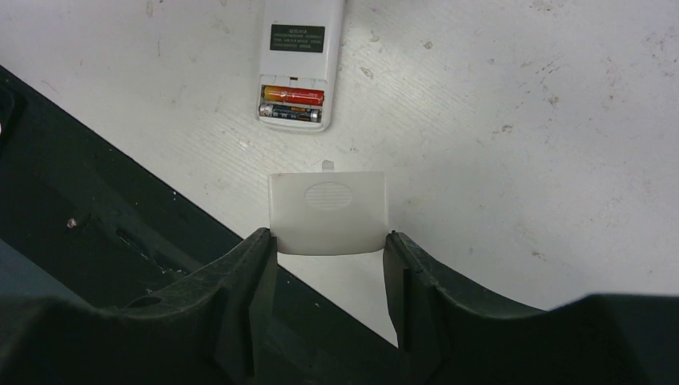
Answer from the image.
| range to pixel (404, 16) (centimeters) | 24 |
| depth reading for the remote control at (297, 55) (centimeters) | 23 |
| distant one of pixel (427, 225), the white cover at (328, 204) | pixel (427, 225) |
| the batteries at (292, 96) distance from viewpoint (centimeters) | 24 |
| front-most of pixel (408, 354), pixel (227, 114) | pixel (408, 354) |
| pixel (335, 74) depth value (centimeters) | 25 |
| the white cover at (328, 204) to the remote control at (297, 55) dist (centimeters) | 14 |
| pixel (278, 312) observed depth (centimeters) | 28 |
